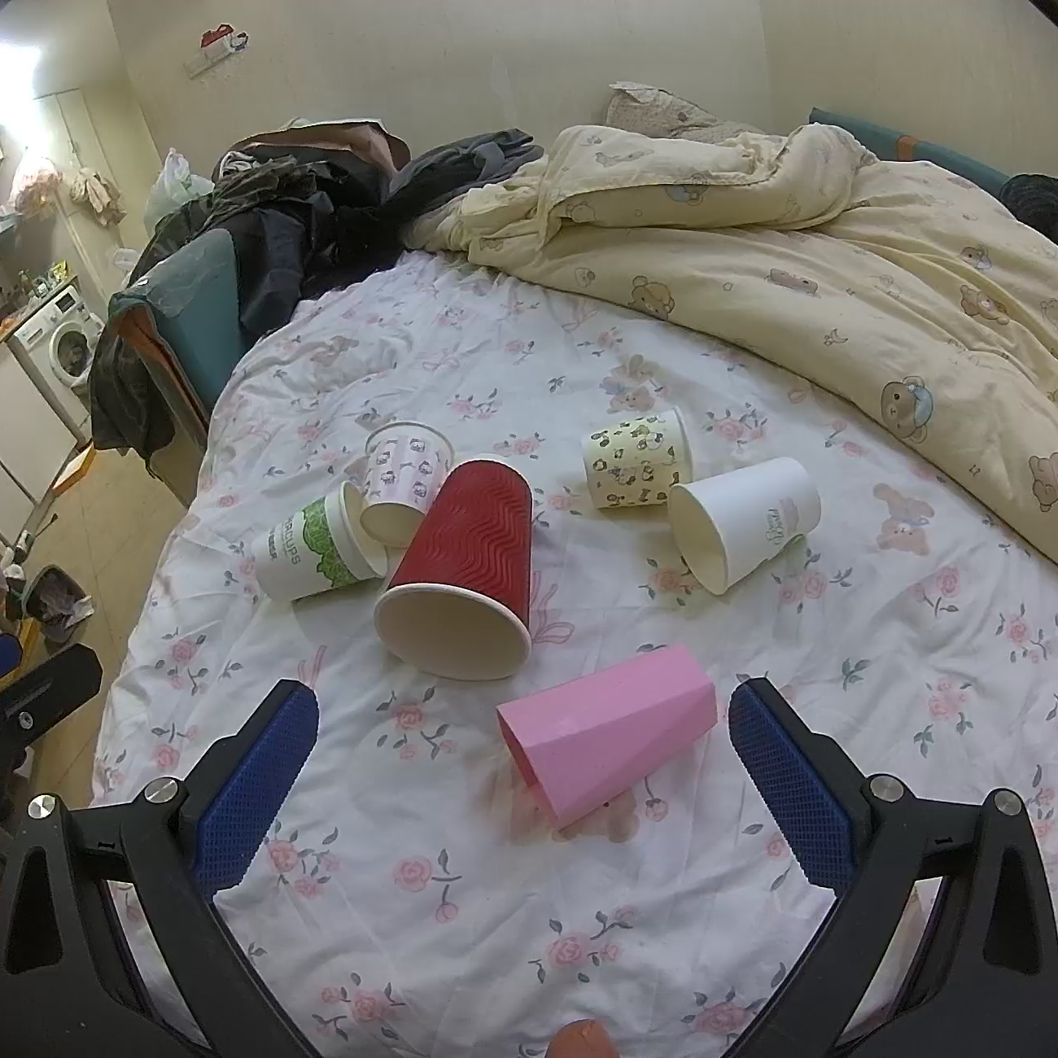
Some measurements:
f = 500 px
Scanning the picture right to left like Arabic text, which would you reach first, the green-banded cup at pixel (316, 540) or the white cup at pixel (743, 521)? the white cup
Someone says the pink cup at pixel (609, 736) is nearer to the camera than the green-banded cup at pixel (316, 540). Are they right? yes
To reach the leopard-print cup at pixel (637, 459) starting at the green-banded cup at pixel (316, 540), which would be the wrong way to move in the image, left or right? left
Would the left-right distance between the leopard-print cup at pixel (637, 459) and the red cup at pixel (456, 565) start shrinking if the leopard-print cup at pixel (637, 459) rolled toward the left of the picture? yes
